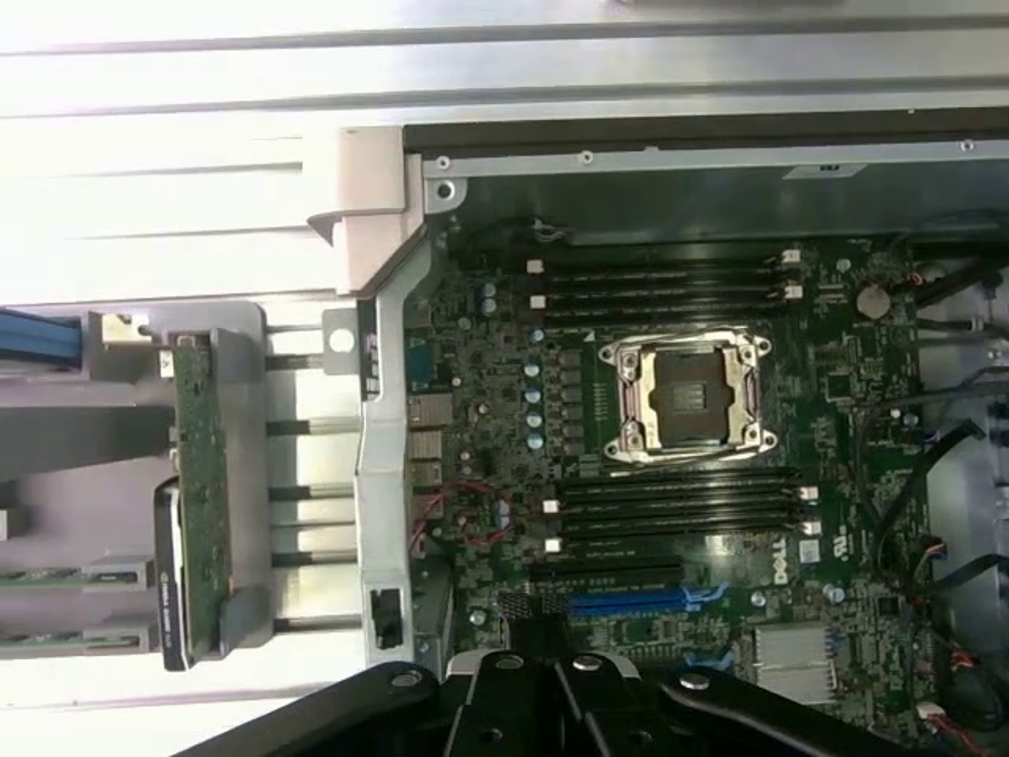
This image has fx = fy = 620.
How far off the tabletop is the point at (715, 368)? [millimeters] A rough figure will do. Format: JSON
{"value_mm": 22}

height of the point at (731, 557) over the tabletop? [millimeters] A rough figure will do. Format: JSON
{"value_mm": 18}

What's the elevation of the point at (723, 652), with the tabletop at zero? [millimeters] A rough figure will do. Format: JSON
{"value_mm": 19}

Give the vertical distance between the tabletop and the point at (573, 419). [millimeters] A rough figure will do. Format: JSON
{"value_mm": 24}

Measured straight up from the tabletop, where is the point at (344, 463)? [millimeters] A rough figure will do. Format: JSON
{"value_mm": 0}

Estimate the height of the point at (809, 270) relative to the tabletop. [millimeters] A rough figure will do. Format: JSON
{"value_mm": 19}

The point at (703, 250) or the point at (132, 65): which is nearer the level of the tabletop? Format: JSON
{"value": "point at (132, 65)"}

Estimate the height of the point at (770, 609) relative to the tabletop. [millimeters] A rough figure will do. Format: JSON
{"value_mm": 18}

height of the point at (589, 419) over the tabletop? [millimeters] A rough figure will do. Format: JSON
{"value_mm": 20}

